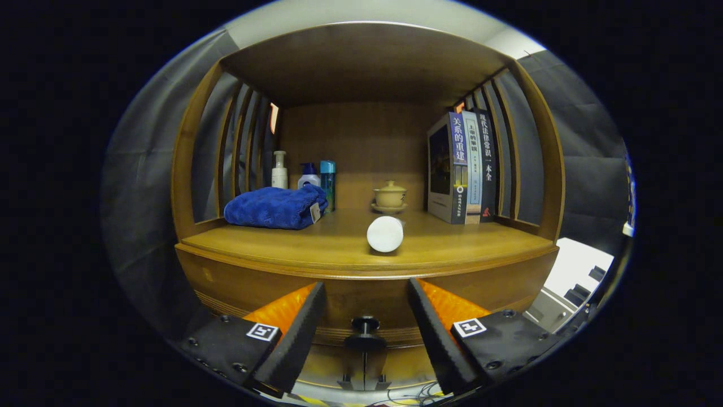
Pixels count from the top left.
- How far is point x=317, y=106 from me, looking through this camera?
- 63.4 cm.
